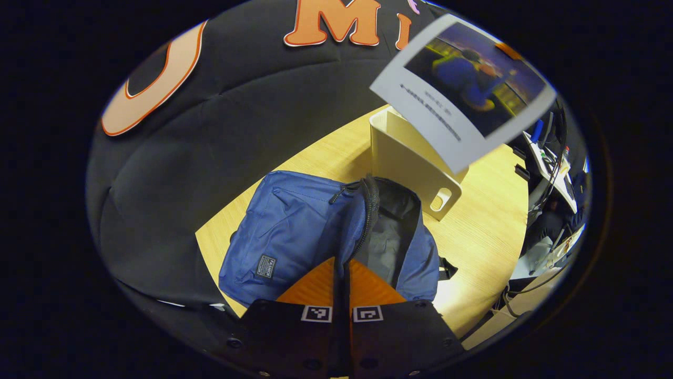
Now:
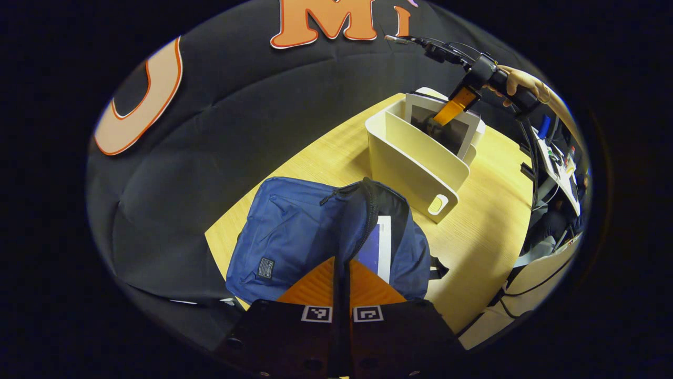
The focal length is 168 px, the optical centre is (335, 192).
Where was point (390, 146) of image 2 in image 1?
[395, 139]
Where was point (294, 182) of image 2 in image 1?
[299, 177]
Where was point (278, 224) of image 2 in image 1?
[281, 219]
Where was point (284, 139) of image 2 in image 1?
[285, 137]
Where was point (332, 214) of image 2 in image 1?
[338, 210]
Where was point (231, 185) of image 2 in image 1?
[228, 182]
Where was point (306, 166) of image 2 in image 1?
[305, 166]
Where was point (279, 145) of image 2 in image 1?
[280, 143]
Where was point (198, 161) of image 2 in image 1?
[197, 152]
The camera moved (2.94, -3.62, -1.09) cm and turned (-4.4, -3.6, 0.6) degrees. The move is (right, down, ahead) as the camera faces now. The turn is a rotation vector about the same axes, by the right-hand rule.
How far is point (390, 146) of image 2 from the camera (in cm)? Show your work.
In image 1: (395, 139)
Lens distortion: too large to triangulate
Depth ≈ 28.4 cm
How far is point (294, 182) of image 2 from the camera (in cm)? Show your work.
In image 1: (299, 177)
Lens distortion: small
Corrected for the turn = (299, 177) rotated by (4.4, 3.6, -0.6) degrees = (309, 164)
Disparity in y = 164 − 182 = -18 px
Pixels from centre = 164 − 192 = -28 px
Depth = (focal length × move down − pixels from centre × move ahead) / disparity = (168 × (-3.62) − (-28) × (-1.09)) / (-18) = (-608.16 − 30.52) / (-18) = -638.68 / (-18) = 35.5 cm
